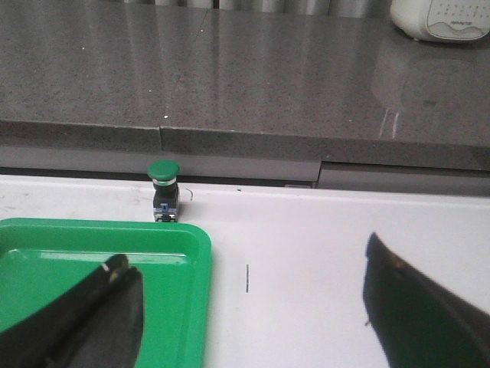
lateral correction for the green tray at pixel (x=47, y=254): left
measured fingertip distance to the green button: 35.6 centimetres
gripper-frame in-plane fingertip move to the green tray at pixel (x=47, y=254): 22.9 centimetres to the left, 16.8 centimetres down
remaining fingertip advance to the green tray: 27.7 centimetres
